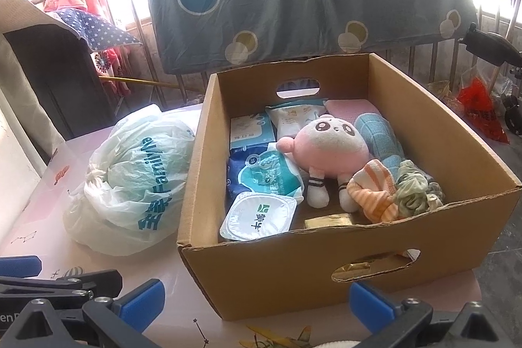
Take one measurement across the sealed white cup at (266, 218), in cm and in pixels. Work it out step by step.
Real size ≈ 6.1 cm
Edges: (226, 215), (292, 220)
Size in the image = √((292 - 226)² + (220 - 215)²) = 66 px
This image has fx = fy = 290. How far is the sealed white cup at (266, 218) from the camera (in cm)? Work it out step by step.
Depth = focal length · real size / size in the image = 290 · 6.1 / 66 = 26.8 cm
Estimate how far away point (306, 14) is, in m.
1.104
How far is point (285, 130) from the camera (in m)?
0.418
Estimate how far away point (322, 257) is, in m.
0.201
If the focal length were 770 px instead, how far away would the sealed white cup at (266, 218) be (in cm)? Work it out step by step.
Depth = focal length · real size / size in the image = 770 · 6.1 / 66 = 71.2 cm
